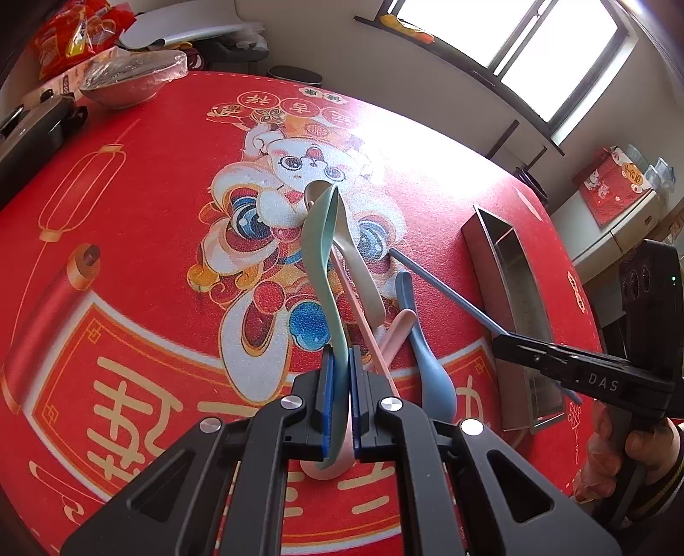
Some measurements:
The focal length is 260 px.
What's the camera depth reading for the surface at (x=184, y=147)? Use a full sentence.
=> The estimated depth of the surface at (x=184, y=147) from the camera is 23.9 centimetres.
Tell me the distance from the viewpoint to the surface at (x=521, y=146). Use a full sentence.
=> The camera depth at the surface at (x=521, y=146) is 118.1 centimetres.
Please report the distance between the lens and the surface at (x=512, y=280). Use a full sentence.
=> Looking through the camera, the surface at (x=512, y=280) is about 32.0 centimetres away.
